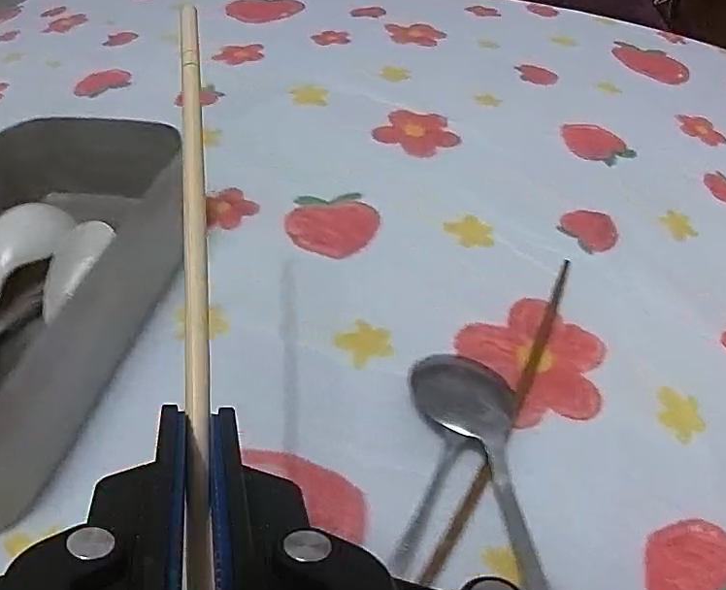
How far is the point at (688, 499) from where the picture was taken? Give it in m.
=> 0.211
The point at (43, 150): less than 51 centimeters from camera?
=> Yes.
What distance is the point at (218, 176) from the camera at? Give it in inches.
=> 13.7
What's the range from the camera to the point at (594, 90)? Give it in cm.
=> 44.2
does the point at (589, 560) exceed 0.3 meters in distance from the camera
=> No.
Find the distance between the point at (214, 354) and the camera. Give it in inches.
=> 10.0
